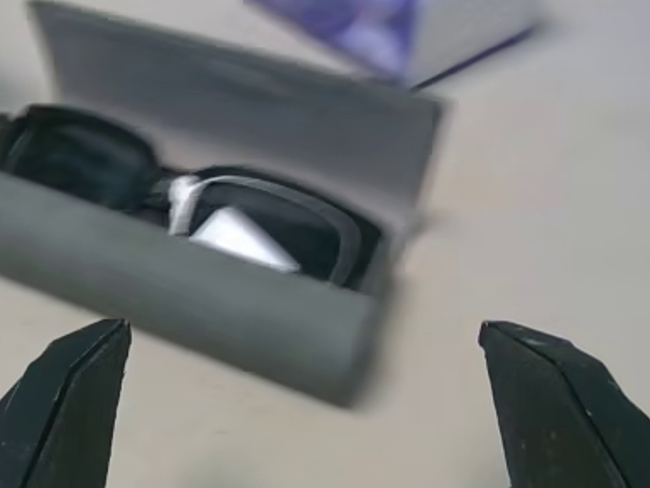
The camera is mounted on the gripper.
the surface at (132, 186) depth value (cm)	21.2
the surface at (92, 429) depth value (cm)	9.9
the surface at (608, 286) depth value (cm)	23.5
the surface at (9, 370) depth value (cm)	17.8
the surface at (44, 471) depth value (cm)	7.9
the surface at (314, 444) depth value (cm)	17.6
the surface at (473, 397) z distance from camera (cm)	19.5
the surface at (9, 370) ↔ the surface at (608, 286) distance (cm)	19.3
